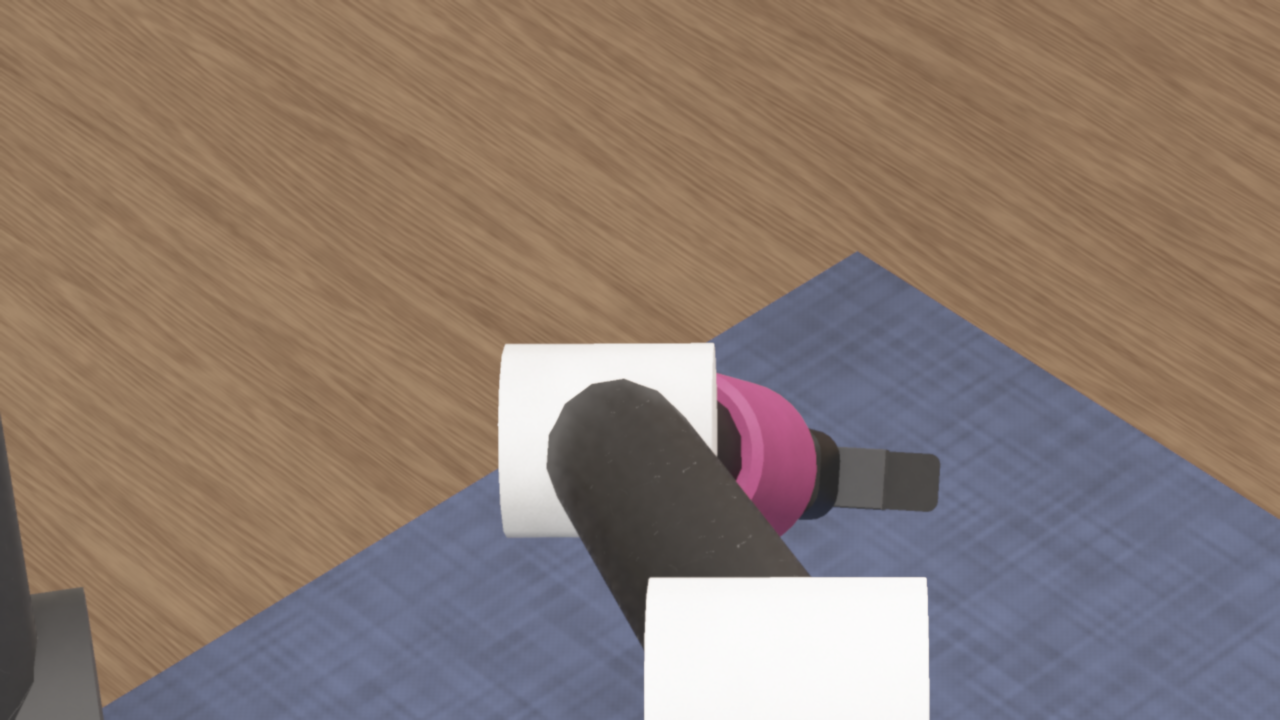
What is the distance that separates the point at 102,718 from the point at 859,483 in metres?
0.270

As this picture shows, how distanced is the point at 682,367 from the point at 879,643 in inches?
13.95

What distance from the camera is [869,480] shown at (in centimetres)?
154.7

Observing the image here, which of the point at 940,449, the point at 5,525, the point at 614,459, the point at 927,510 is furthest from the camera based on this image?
the point at 940,449

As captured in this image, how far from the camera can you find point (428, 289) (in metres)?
3.346

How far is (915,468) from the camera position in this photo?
5.083 ft

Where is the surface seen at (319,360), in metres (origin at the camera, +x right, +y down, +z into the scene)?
(-0.233, 0.000, 3.287)

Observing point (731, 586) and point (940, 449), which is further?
point (940, 449)

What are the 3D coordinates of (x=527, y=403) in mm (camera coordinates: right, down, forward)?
(-34, 13, 1369)

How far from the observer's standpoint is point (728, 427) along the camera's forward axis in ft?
4.741

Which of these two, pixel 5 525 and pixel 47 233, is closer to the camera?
pixel 5 525

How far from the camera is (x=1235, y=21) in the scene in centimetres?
357.4

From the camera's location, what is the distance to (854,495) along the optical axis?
154.9cm

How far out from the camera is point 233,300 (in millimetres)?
3344

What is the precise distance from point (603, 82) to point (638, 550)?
7.808 feet

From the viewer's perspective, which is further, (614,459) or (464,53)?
(464,53)

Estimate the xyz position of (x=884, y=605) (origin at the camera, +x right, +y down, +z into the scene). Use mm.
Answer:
(56, 56, 1037)

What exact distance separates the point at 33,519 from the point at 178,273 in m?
0.285

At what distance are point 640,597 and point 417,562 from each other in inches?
23.67

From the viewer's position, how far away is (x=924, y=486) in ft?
5.078

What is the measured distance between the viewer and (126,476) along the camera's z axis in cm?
319.5

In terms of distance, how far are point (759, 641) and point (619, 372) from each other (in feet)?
1.151

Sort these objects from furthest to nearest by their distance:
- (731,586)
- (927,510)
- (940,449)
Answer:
(940,449) > (927,510) > (731,586)
